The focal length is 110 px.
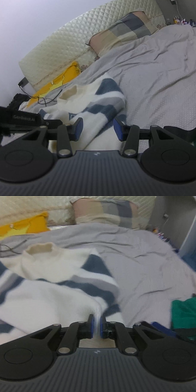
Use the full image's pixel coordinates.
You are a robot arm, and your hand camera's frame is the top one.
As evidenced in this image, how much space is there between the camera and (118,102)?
335mm

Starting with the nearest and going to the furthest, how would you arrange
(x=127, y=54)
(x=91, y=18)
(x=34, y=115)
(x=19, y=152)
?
1. (x=19, y=152)
2. (x=34, y=115)
3. (x=127, y=54)
4. (x=91, y=18)

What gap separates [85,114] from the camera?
0.375m

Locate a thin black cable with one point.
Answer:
[43,98]

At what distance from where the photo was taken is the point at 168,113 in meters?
0.239

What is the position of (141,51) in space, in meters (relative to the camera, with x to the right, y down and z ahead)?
(0.288, -0.305, 0.648)

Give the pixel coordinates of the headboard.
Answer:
(68, 45)

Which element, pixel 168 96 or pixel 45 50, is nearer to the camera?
pixel 168 96

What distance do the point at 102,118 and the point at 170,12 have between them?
1635 millimetres

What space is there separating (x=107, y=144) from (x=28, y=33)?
142.3 centimetres

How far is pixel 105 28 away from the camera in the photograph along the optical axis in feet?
3.206

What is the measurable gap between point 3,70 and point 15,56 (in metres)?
0.311

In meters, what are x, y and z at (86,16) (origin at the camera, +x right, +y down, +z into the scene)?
(-0.119, -0.833, 0.928)

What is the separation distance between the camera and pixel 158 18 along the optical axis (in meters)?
0.935

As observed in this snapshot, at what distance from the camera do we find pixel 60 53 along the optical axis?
1.071m

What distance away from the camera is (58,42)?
102.5 cm

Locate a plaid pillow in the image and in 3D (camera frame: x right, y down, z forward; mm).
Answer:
(126,31), at (264, -620, 894)

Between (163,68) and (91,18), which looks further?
(91,18)

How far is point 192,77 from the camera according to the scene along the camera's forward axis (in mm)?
269

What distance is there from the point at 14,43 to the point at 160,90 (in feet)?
5.154
